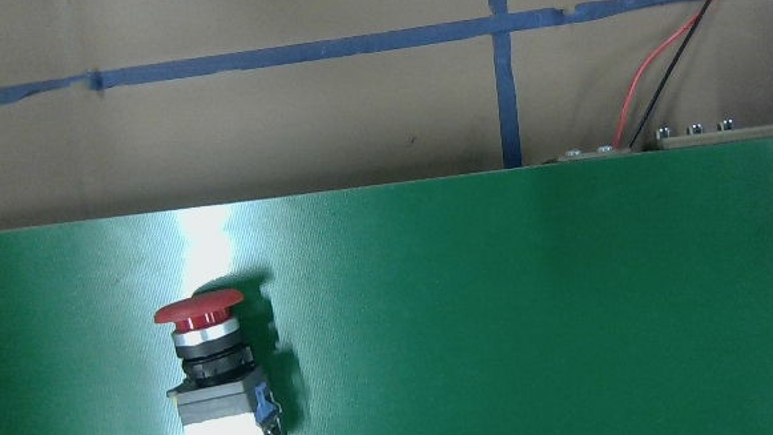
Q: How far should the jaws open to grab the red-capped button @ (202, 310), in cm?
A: 1.6 cm.
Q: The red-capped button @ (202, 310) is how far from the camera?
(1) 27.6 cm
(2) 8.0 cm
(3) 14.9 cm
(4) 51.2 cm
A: (1)
